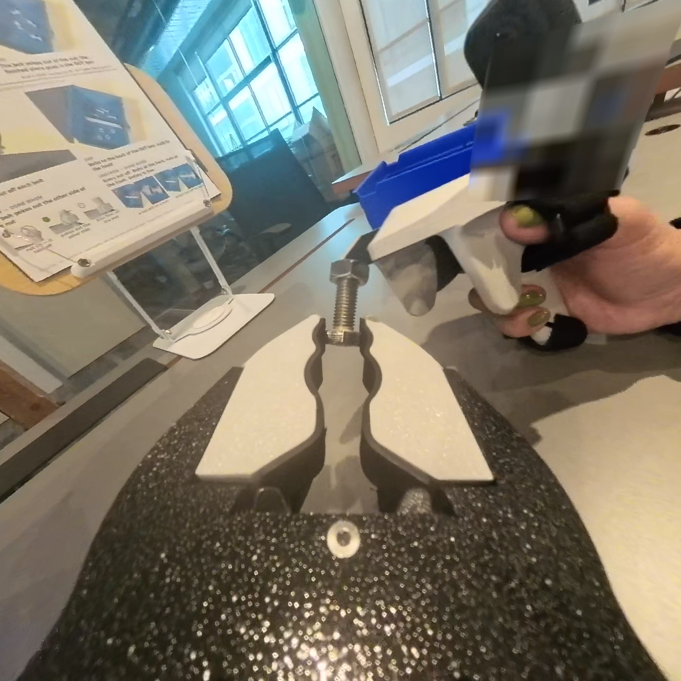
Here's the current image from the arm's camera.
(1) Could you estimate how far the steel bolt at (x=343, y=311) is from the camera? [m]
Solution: 0.12m
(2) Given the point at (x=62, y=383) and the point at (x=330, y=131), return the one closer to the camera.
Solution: The point at (x=62, y=383)
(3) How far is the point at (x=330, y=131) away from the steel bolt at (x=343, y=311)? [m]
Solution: 4.71m
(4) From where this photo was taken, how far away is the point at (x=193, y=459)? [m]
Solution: 0.07m
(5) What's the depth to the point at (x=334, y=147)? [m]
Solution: 3.95m
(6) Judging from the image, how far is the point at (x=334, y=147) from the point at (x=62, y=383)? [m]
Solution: 4.25m
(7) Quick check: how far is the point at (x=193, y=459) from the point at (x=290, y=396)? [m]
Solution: 0.03m
